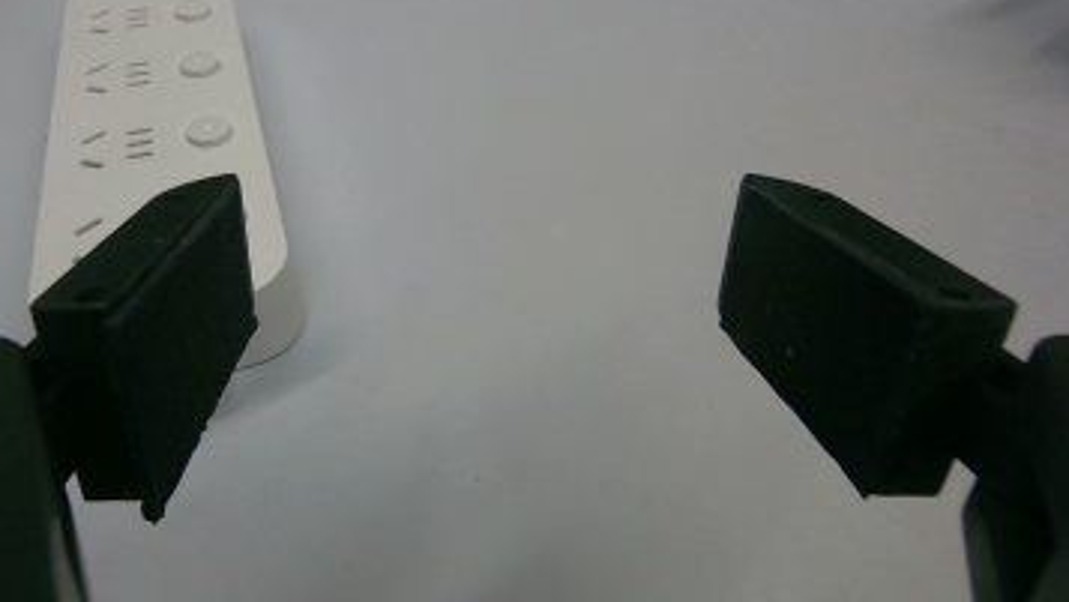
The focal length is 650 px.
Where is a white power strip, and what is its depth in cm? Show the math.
Pixel: (154, 115)
Opposite edges: (50, 142), (270, 170)
Apparent span = √((270 − 50)² + (170 − 142)²) = 222 px
Real span ≈ 7.4 cm
Distance = focal length × real span / apparent span = 650 × 7.4 / 222 = 21.7 cm
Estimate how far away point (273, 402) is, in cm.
18.4
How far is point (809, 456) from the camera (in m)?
0.177
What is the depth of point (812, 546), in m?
0.160
